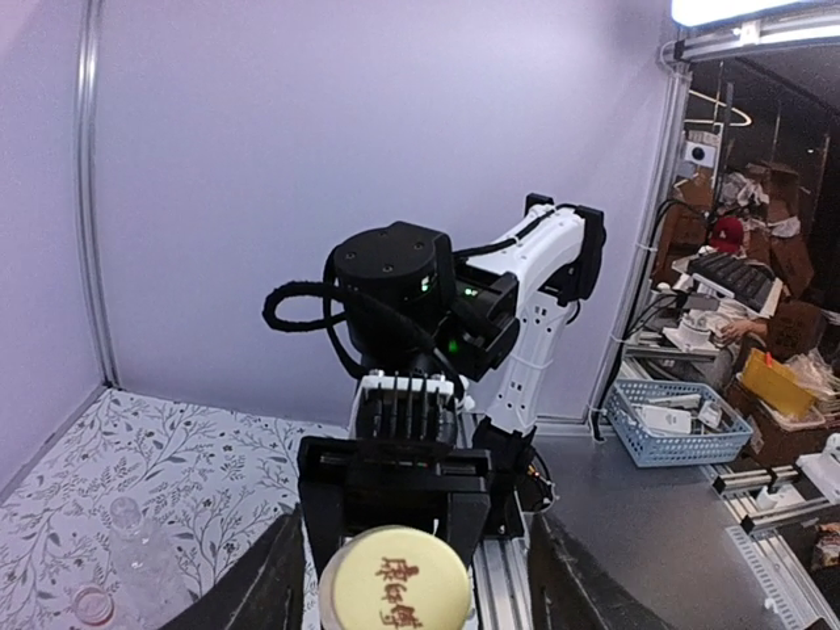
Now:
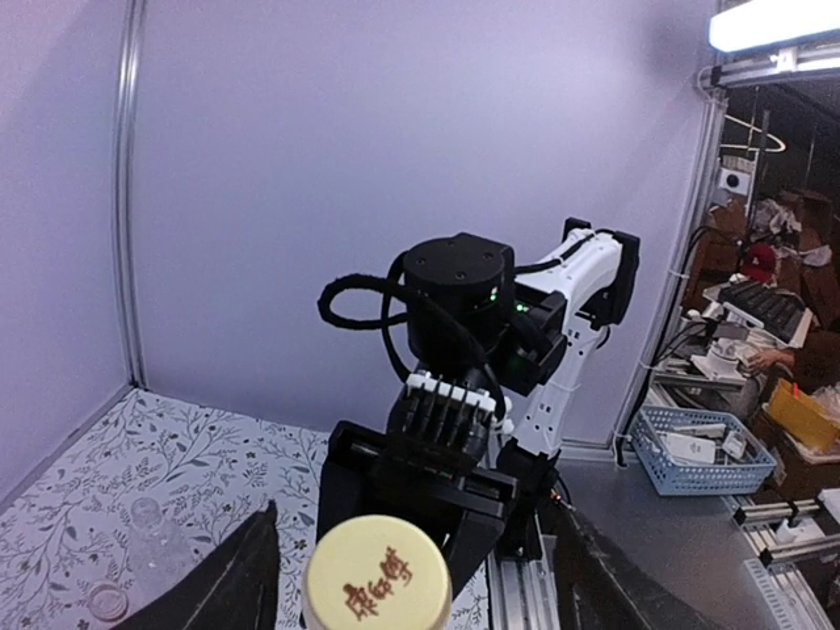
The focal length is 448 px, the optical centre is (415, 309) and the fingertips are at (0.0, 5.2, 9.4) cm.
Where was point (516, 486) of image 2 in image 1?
[491, 459]
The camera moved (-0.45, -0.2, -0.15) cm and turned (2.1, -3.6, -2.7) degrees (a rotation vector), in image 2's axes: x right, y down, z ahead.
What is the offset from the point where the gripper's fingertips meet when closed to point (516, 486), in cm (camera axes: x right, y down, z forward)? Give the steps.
Match in image 1: (491, 459)
Lens distortion: small
With the camera's turn undone = (491, 459) rotated by (-2.1, 3.6, 2.7) degrees = (514, 484)
Shift in x = 514 - 516 = -2 px, too small to triangulate
Depth by eye: about 21.4 cm
Right of the camera: about 5.2 cm
Down from the camera: about 9.1 cm
From the fingertips = (right, down, depth) - fingertips = (5.2, 9.1, 21.4) - (0.0, 5.2, 9.4) = (5.2, 3.9, 12.0) cm
Between the fingers? no
